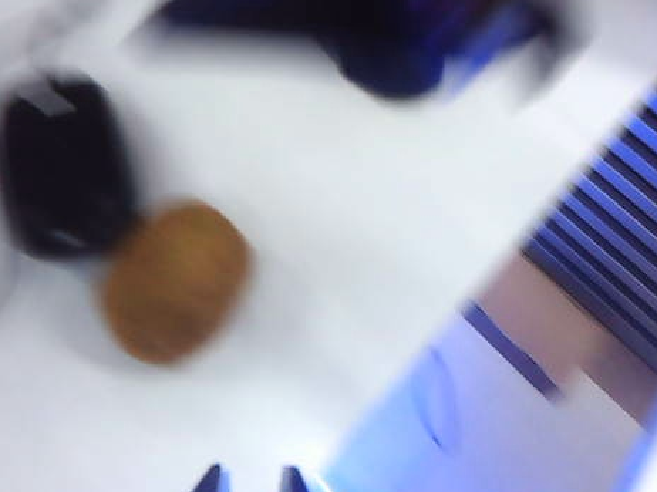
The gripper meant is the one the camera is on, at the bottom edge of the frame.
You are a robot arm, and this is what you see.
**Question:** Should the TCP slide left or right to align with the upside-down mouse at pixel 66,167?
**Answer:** Confirmed: left.

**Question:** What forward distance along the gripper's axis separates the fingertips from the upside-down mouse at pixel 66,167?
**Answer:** Approx. 7.4in.

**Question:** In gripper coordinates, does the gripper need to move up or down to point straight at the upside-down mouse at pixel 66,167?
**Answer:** The gripper should go down.

